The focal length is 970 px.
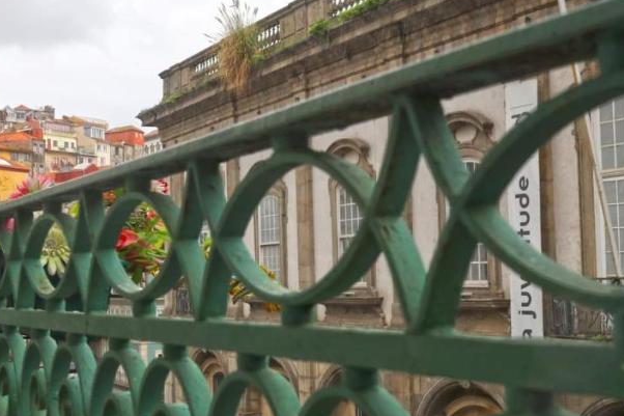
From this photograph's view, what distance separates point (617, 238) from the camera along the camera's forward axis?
9545mm

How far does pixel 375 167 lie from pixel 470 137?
231cm

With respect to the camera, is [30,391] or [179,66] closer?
[30,391]

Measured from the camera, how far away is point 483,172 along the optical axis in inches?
24.9

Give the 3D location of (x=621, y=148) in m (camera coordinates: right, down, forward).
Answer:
(3.13, -0.60, 9.66)

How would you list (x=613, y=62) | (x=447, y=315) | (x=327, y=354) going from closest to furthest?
1. (x=613, y=62)
2. (x=447, y=315)
3. (x=327, y=354)

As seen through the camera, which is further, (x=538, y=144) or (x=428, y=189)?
(x=428, y=189)

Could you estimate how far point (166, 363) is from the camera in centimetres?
112

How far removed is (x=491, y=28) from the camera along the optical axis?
10.3 meters

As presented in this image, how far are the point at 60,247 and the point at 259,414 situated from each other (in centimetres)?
1215

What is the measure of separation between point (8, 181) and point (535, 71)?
63.7 metres

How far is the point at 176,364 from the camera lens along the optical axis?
1108 millimetres

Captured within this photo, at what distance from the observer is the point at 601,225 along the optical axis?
9480mm

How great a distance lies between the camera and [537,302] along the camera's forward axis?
9.43 meters

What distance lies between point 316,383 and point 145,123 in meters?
7.48

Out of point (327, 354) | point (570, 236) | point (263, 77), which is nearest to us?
point (327, 354)

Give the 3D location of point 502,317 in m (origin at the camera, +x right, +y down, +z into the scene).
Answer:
(2.08, 1.20, 10.47)

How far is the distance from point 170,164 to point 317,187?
1284 centimetres

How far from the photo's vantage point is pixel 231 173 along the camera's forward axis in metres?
15.1

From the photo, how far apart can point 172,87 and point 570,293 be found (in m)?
17.6

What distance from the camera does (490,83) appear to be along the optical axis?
69 cm

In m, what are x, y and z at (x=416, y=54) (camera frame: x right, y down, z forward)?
(1.26, -1.85, 11.70)

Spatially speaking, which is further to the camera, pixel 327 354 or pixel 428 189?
pixel 428 189
